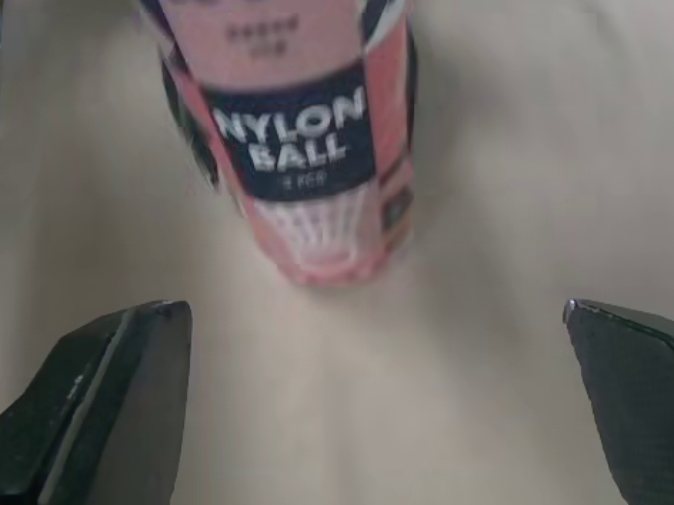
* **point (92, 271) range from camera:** 19.5 centimetres
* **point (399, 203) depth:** 17.1 centimetres
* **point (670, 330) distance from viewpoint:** 7.8 centimetres
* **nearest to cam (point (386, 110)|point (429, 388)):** point (386, 110)
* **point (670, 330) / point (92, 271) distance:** 17.7 centimetres
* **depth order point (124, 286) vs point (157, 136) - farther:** point (157, 136)
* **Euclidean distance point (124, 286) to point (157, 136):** 6.8 centimetres
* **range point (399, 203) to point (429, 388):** 5.6 centimetres
